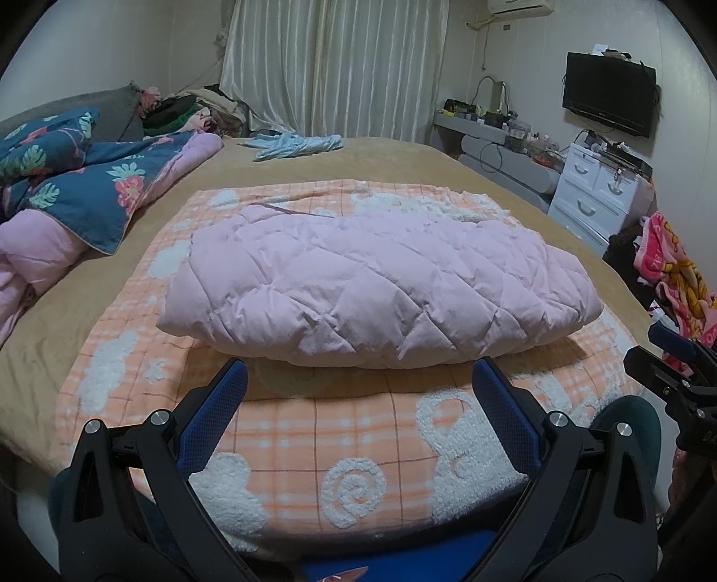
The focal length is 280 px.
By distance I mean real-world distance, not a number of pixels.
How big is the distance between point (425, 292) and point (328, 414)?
0.523ft

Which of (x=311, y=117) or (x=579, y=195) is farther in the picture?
(x=311, y=117)

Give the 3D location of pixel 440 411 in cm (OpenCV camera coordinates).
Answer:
(9.0, 13.9, 27.2)

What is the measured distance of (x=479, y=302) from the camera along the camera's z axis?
278 millimetres

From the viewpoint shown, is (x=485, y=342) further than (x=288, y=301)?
Yes

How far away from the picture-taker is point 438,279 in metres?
0.286

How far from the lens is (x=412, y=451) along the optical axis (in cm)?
23.9

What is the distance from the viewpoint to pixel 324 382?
0.286m

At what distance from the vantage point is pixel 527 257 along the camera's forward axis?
364 millimetres

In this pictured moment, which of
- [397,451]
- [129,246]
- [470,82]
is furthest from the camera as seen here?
[470,82]

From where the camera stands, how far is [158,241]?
51.8cm

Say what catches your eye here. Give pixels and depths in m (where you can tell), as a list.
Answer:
- tan bedspread (403,160): 1.209 m
- orange-and-white checked blanket (339,443): 0.239 m
- light blue garment (295,145): 1.145 m
- wall television (610,93)
- pink quilted padded garment (380,286): 0.265 m

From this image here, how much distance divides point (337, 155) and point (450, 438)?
121.4 cm

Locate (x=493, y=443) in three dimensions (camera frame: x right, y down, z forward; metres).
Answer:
(0.151, 0.177, 0.244)

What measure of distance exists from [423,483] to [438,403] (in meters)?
0.093

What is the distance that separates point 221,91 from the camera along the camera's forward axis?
191.9 cm

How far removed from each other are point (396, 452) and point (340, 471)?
59 mm

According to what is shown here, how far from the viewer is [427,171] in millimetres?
1081
